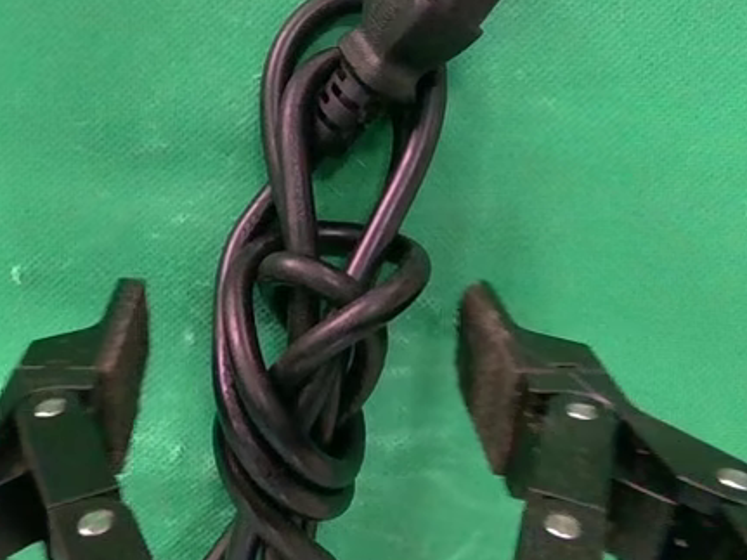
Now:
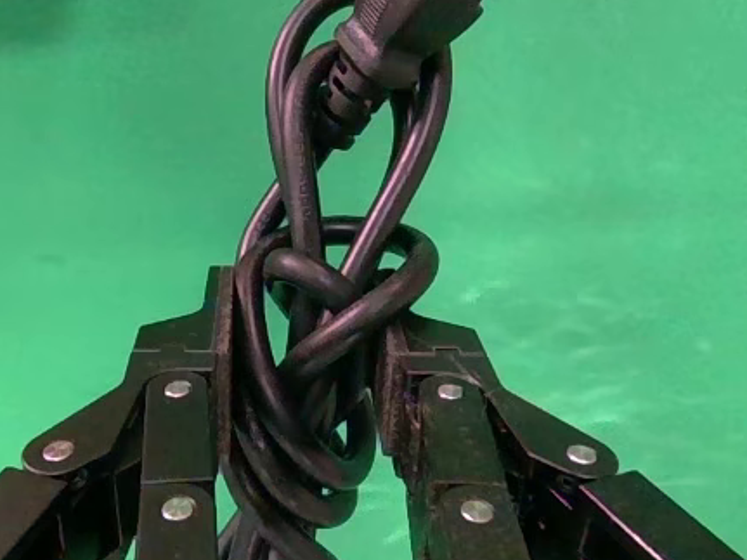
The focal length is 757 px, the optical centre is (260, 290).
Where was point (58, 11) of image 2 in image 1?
out of view
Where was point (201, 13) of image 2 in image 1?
out of view
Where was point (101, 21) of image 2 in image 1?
out of view
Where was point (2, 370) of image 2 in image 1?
out of view
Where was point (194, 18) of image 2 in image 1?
out of view
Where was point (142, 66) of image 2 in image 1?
out of view
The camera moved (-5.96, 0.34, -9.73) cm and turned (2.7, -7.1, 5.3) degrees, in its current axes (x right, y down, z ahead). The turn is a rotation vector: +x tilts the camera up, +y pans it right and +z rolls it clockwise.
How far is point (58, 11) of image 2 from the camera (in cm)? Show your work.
In image 1: out of view, so can't triangulate
Estimated depth ≈ 28.4 cm
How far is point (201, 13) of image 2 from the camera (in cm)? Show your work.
In image 1: out of view, so can't triangulate
Estimated depth ≈ 27.8 cm
